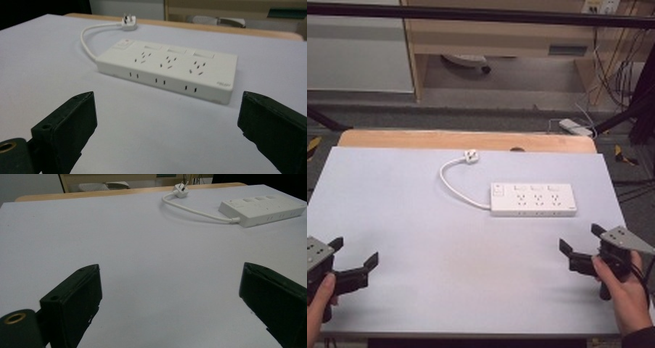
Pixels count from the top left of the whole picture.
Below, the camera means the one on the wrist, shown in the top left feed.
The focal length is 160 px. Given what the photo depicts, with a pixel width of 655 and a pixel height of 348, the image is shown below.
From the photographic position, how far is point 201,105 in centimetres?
19.9

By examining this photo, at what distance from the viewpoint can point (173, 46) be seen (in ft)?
0.885

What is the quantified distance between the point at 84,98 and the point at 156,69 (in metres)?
0.150

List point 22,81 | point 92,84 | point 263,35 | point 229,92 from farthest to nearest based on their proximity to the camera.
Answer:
1. point 263,35
2. point 22,81
3. point 92,84
4. point 229,92

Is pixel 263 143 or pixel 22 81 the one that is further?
pixel 22 81

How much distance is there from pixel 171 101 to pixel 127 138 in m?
0.074

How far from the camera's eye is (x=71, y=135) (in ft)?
0.224

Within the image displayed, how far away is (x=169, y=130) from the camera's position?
17.5 cm

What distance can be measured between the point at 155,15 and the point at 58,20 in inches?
41.82

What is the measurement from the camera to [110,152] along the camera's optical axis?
16.0cm

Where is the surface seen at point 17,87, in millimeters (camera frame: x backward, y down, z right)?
(-259, 0, -226)

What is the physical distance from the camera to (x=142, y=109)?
20.1 cm

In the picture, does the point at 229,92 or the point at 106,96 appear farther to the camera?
the point at 106,96

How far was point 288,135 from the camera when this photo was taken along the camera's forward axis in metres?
0.064

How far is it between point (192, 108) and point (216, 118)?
1.21 inches

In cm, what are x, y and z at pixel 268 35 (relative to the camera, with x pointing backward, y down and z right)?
(-37.2, -12.3, 27.6)

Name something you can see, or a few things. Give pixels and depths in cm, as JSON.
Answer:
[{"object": "power strip", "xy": [170, 68], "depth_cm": 22.3}]

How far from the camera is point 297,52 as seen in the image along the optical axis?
0.273 meters
